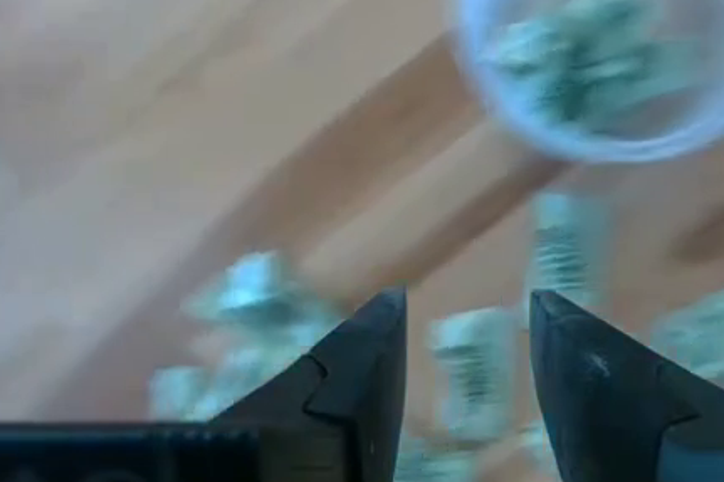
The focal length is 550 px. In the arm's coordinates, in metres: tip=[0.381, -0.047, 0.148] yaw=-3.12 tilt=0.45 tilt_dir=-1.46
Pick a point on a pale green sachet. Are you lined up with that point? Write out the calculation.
Pale green sachet: pixel (472, 336)
Where the gripper would land: (461, 296)
Offset right in the picture ≈ 0.006 m
Offset up in the picture ≈ -0.018 m
Picture right, in the arm's axes = (cos(yaw), sin(yaw)) = (cos(-3.12), sin(-3.12)) = (-1.000, -0.022)
Picture up, in the arm's axes = (-sin(yaw), cos(yaw)) = (0.022, -1.000)
Move = offset right × picture right + offset up × picture up = 0.006 × (-1.000, -0.022) + (-0.018) × (0.022, -1.000) = (-0.006, 0.018) m
New position = tip + move = (0.381, -0.047) + (-0.006, 0.018) = (0.375, -0.029) m
Length of the move = √((-0.006)² + 0.018²) = 0.019 m
Lined up (within 0.02 m)? 0.019 < 0.02, so yes
